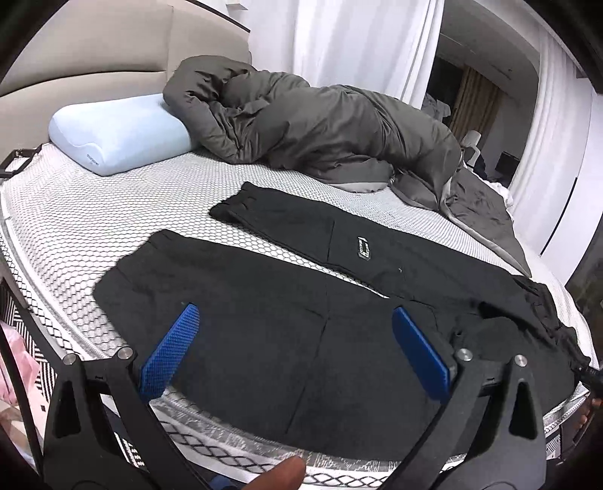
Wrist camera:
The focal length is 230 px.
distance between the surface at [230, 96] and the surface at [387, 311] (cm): 70.1
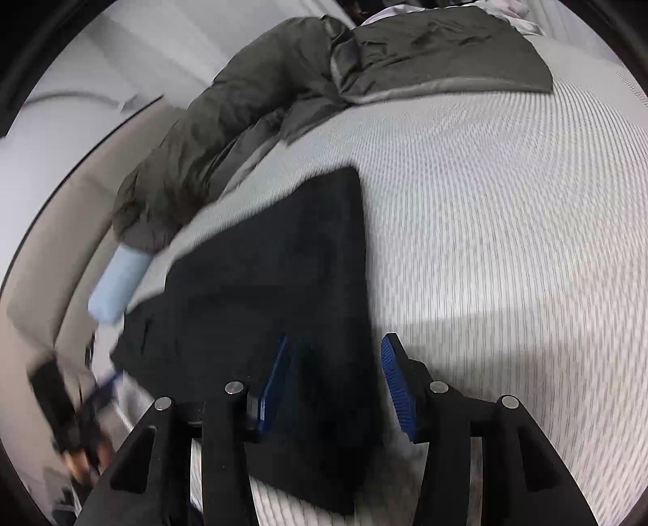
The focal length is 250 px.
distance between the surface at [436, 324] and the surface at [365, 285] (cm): 5.6
